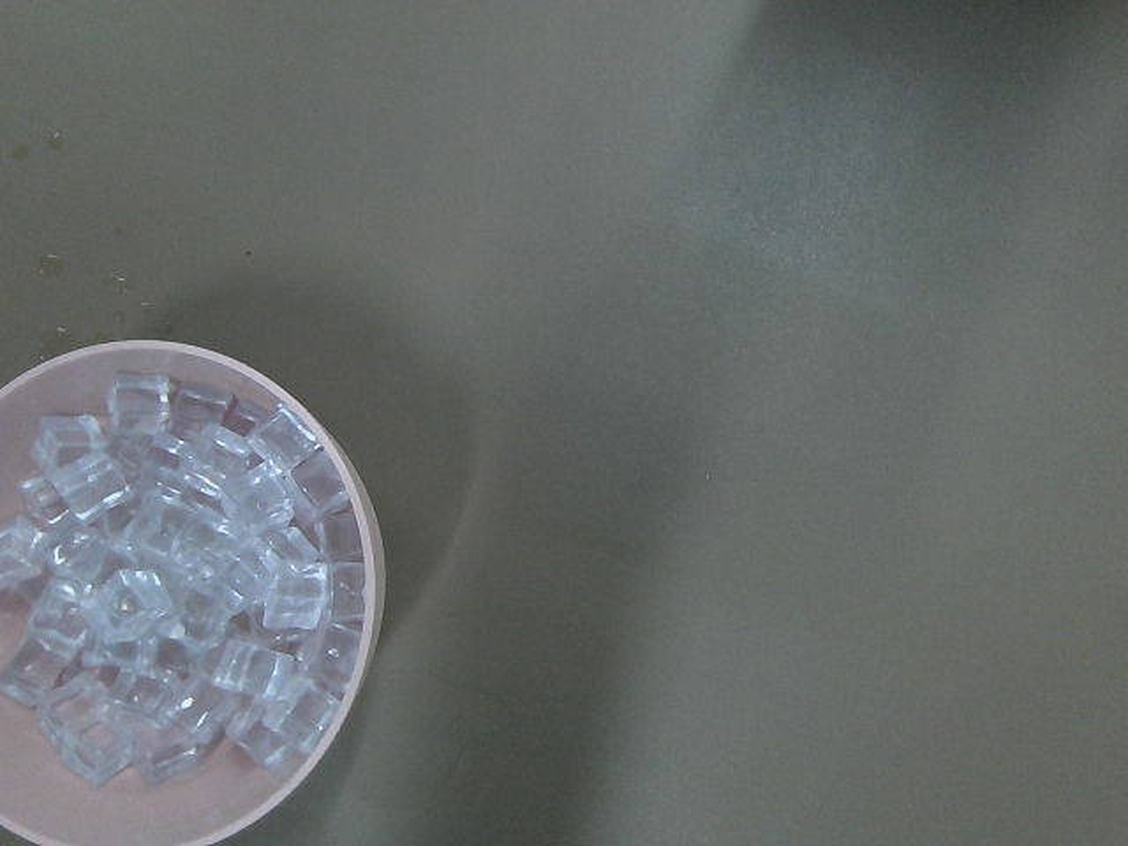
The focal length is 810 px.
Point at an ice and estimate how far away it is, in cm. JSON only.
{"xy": [92, 485], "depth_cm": 35.7}
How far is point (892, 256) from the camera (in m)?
0.394
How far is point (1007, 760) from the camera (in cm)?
36.7
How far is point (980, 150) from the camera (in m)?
0.396
